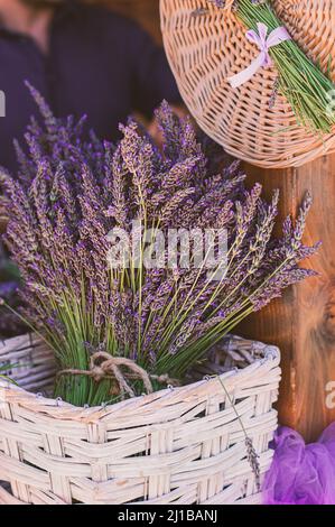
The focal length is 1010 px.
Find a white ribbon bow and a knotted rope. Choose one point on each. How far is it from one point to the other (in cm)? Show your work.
White ribbon bow: at (263, 54), depth ≈ 108.6 cm
Knotted rope: at (117, 375), depth ≈ 110.3 cm
Difference across the image ≈ 38.0 cm
Depth difference = 110.3 - 108.6 = 1.7 cm
Distance = sqrt(difference across the image^2 + depth difference^2) = sqrt(38.0^2 + 1.7^2) = 38.0 cm
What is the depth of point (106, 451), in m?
1.043
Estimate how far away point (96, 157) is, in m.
1.216
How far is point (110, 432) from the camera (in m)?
1.046
